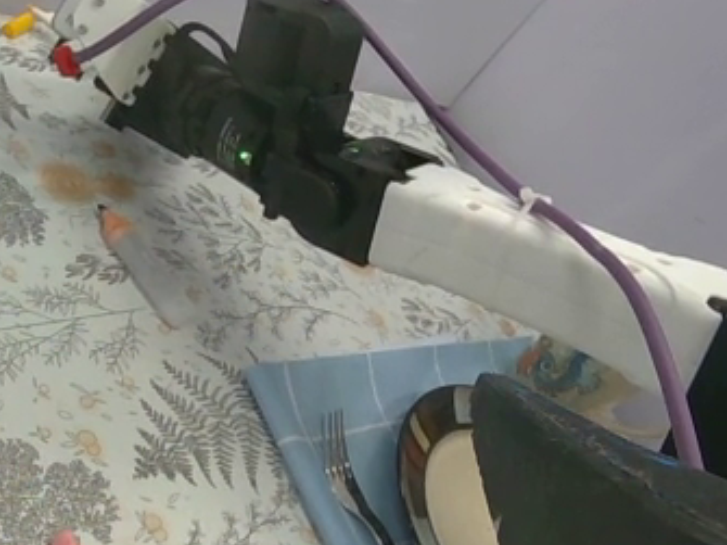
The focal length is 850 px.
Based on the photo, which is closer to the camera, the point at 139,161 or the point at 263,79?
the point at 263,79

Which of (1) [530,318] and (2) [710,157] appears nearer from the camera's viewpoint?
(1) [530,318]

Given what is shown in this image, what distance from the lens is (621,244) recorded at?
17.96 inches

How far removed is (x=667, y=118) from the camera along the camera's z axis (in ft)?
2.879

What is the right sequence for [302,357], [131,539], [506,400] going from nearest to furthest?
[506,400] < [131,539] < [302,357]

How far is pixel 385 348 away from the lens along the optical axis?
2.246ft

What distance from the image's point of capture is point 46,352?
1.569 ft

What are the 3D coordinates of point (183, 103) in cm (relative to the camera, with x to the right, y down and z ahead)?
(-11.8, -11.1, 54.8)

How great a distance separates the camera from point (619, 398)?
0.719 meters

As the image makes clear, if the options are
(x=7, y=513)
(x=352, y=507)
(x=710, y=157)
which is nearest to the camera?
(x=7, y=513)

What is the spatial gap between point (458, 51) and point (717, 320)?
0.633 meters

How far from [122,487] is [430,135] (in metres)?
0.627

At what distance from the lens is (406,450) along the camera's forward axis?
0.584m

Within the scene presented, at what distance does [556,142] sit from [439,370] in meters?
0.367

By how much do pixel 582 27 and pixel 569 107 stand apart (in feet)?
0.276

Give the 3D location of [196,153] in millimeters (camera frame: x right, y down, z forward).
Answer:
(-111, -79, 557)

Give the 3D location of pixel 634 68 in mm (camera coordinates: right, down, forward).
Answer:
(266, -203, 903)

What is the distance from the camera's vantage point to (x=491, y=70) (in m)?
1.021

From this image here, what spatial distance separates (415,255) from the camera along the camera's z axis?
1.581 feet

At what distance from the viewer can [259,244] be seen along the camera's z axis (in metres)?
0.668

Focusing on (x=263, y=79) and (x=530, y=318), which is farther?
(x=263, y=79)

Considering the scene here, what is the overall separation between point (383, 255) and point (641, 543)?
0.397m

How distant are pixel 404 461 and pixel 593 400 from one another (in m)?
0.214
